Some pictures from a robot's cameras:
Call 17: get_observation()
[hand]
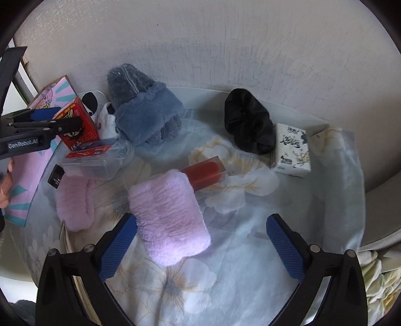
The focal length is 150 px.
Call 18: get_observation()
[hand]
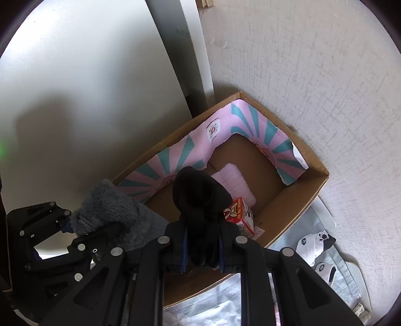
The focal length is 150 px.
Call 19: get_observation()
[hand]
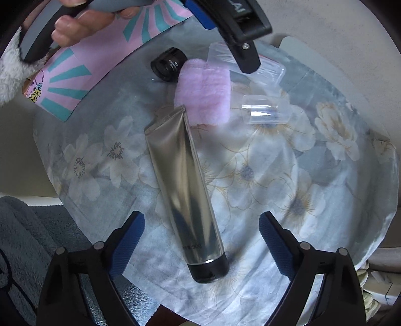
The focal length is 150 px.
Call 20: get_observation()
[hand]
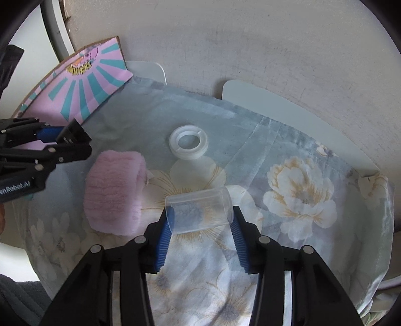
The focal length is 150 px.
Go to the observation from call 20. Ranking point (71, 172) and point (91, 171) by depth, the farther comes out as point (71, 172).
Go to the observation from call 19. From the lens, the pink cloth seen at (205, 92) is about 12.8 cm away.
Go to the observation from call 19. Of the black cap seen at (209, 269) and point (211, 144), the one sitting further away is point (211, 144).
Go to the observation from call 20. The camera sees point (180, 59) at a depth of 18.1 cm.
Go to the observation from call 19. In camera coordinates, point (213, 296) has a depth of 12.2 cm.
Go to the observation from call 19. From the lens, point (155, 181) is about 14.3 cm away.
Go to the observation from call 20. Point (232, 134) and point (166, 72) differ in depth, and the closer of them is point (232, 134).
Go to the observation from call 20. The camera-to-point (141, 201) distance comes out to 12.9 cm.
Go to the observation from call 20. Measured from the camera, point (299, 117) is 15.9 cm away.
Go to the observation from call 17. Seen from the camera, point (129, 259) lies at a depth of 12.3 cm.
